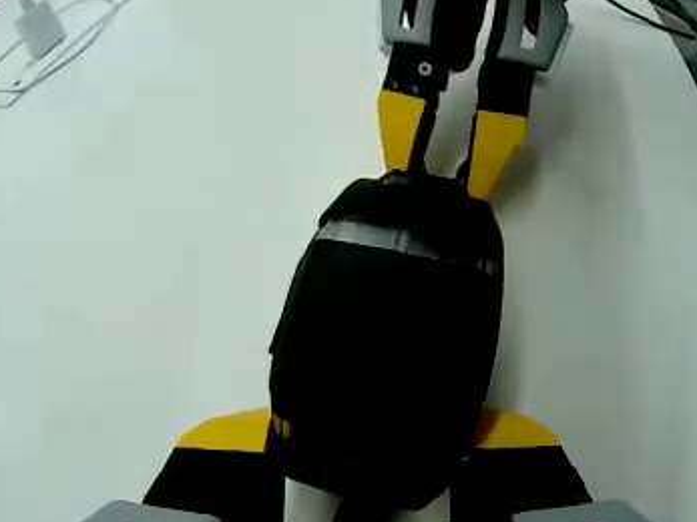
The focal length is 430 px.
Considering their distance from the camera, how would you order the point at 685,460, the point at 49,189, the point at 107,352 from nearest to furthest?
the point at 685,460
the point at 107,352
the point at 49,189

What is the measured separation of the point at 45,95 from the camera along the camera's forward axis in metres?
0.284

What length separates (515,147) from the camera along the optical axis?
16.0 centimetres

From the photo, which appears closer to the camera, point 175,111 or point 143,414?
point 143,414

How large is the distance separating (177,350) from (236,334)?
0.026 meters

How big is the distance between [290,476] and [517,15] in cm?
18.1

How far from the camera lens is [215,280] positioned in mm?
181

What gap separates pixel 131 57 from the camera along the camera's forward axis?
293mm

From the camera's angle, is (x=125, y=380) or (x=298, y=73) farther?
(x=298, y=73)

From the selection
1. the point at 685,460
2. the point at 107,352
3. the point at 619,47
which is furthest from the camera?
the point at 619,47

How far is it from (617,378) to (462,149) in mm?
136

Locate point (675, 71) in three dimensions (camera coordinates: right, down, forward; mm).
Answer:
(266, -148, 245)

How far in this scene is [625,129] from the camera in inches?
8.35

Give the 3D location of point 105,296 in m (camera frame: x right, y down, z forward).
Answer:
(-0.116, 0.019, 0.180)

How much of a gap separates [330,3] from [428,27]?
7.80 inches

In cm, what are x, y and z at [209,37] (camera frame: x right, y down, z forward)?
(-11.4, -17.5, 29.4)

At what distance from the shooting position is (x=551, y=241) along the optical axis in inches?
6.97

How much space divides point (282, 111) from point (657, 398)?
24.2 centimetres

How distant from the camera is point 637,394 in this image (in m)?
0.137

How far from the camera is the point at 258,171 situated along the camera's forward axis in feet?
0.696

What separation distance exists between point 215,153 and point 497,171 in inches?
5.82

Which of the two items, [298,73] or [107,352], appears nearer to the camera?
[107,352]

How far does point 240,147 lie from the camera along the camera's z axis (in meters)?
0.222
